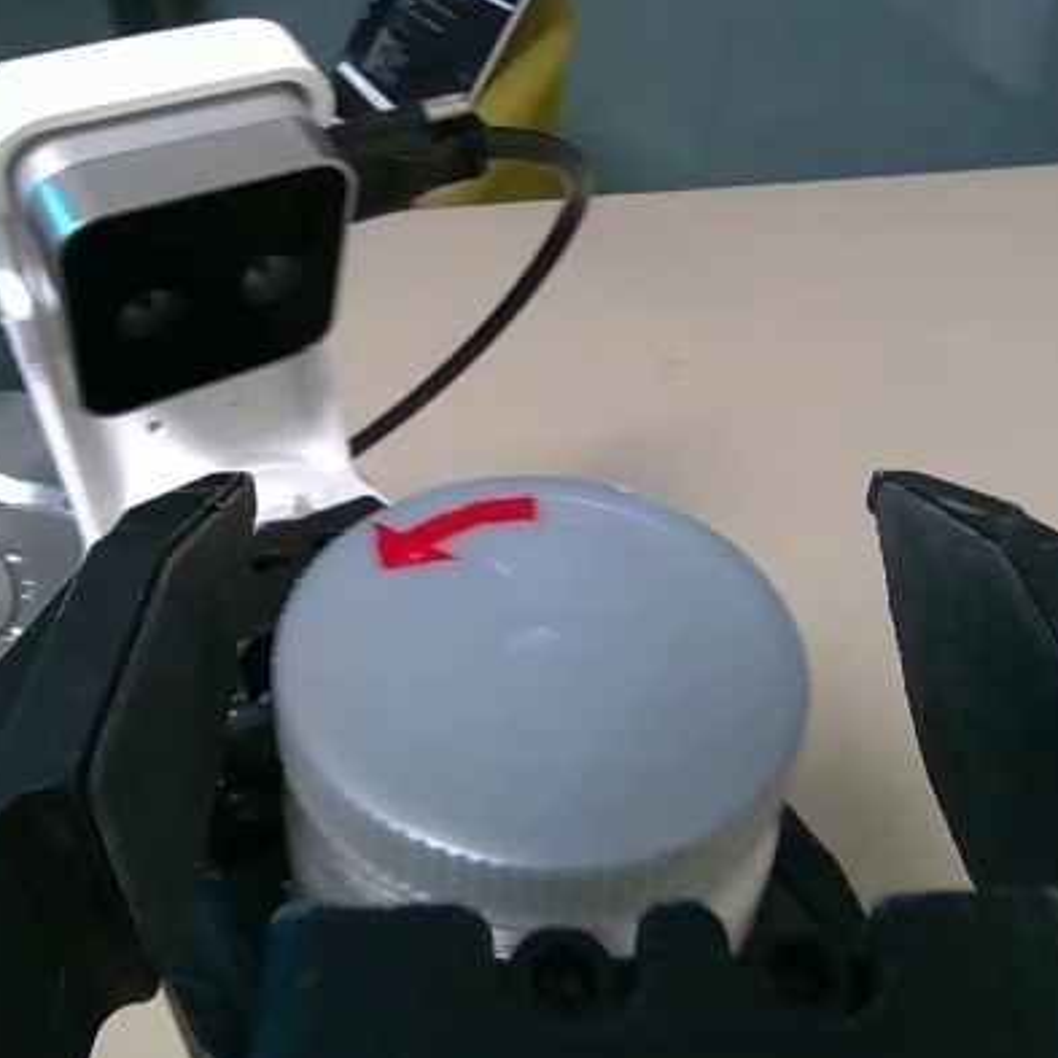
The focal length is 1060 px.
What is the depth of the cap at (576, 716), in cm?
9.6
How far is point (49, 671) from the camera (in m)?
0.09
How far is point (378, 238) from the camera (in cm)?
67.0
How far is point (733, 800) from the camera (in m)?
0.09
